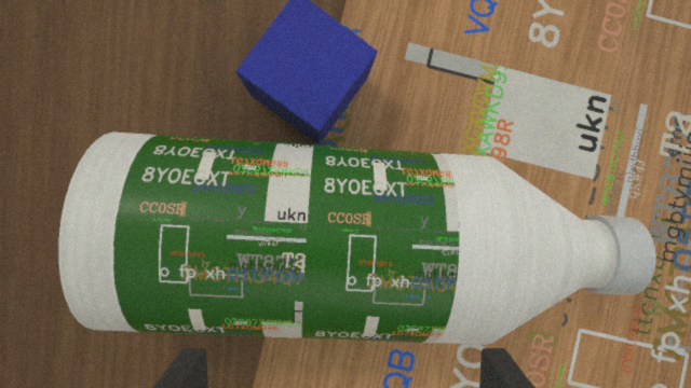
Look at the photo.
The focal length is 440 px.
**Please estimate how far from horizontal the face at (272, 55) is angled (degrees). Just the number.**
0

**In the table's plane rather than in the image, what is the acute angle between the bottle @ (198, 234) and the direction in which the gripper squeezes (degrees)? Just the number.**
3

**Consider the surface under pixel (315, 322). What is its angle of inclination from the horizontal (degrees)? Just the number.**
44

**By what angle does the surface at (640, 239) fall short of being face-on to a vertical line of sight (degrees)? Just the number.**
28

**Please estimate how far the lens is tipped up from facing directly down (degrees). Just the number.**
4

